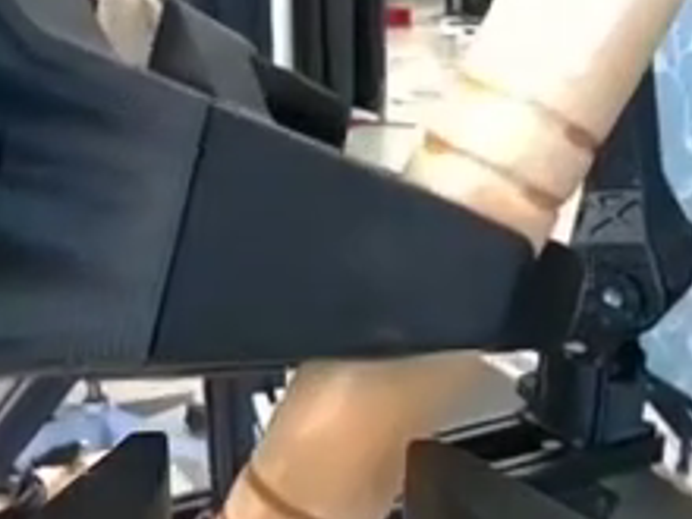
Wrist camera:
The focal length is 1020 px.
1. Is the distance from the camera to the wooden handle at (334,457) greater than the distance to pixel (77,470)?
No.
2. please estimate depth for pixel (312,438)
Somewhere near 11.8 cm.
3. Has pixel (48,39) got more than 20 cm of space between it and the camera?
No.
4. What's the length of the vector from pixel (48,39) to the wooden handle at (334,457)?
5.7 cm
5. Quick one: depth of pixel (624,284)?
About 63.8 cm from the camera.
